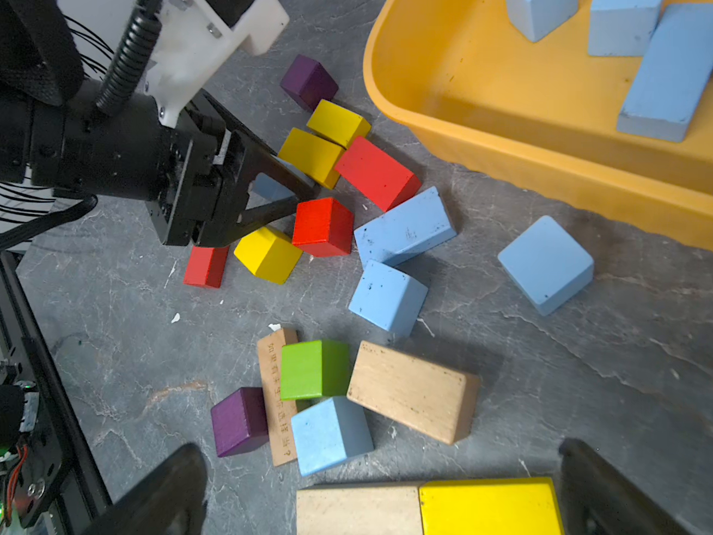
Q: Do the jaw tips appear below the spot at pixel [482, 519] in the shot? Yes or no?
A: no
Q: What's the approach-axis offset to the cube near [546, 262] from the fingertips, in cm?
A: 8.3 centimetres
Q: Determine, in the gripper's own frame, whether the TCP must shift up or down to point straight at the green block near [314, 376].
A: down
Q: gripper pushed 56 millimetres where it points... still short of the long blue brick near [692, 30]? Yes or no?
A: yes
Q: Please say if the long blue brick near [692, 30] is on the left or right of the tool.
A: right
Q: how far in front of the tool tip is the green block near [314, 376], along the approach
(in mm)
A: 92 millimetres
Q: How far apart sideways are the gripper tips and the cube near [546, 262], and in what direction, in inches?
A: right 2.9 inches
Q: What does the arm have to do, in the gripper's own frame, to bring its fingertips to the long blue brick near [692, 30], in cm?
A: right 14.7 centimetres / up 9.8 centimetres / forward 13.8 centimetres
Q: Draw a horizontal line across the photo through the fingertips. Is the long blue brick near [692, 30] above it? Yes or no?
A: yes
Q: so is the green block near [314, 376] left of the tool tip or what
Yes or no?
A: yes
